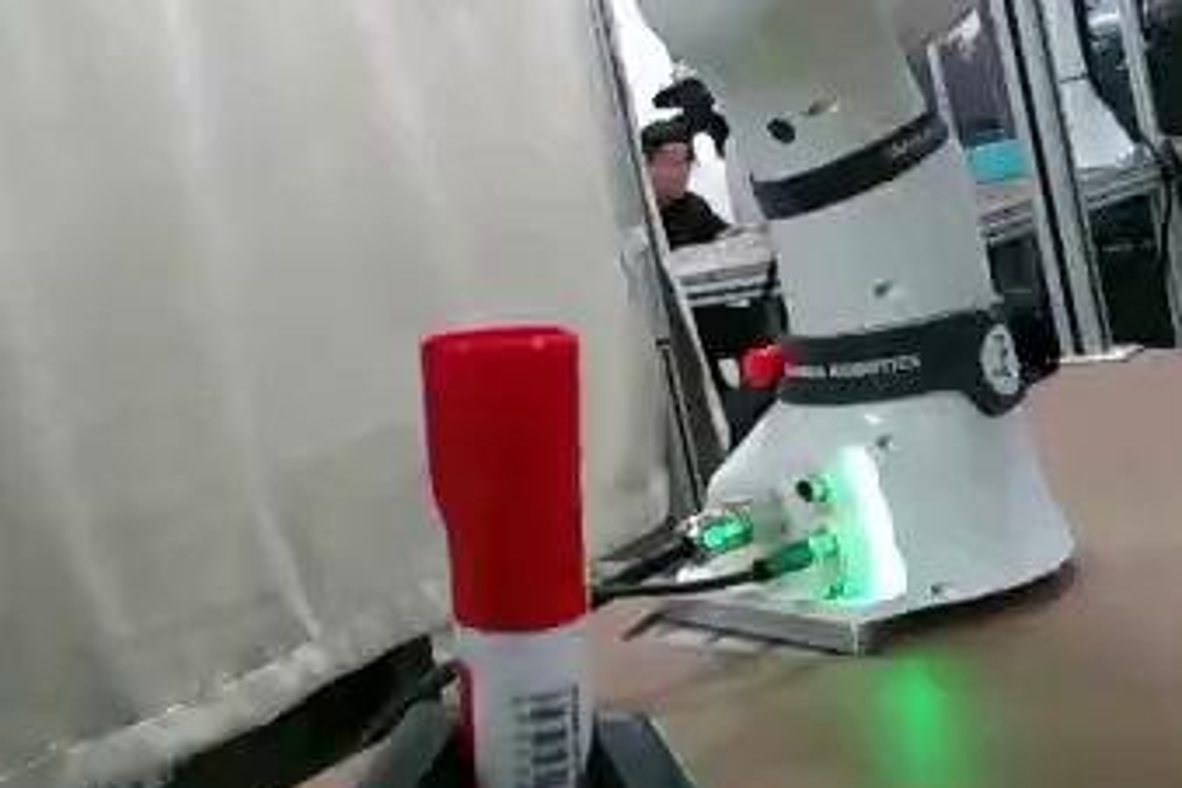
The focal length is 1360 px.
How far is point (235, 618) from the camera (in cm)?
130.3
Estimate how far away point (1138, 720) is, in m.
0.529
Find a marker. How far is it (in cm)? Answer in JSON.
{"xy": [500, 385], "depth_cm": 13.5}
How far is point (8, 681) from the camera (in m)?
1.145
